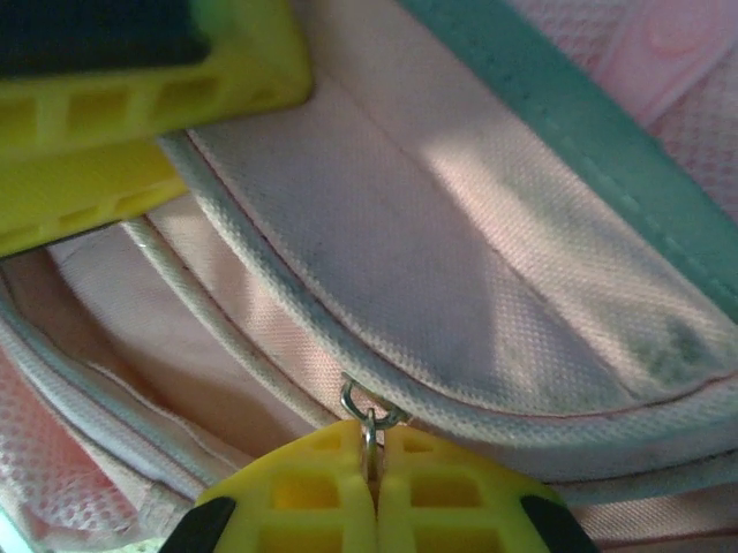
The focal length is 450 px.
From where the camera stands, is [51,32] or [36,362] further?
[36,362]

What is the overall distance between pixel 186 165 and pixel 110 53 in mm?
32

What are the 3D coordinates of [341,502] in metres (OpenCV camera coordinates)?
(-0.004, 0.031, 0.063)

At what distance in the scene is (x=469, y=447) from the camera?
0.254 ft

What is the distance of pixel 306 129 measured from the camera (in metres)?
0.081

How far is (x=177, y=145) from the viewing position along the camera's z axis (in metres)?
0.074

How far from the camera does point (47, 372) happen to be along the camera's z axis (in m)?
0.108

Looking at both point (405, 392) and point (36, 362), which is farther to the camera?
point (36, 362)

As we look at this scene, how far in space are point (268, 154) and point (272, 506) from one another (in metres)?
0.056

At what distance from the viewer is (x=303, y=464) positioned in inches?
2.87

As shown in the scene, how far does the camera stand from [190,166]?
0.074 metres

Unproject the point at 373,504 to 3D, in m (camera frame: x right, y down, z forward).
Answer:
(0.000, 0.031, 0.063)

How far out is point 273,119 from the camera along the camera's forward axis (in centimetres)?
7.8

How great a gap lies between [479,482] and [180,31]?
0.071 metres

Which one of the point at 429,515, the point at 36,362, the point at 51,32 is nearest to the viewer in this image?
the point at 51,32

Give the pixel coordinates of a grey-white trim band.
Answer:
(281, 297)

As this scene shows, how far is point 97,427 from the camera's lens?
108 millimetres
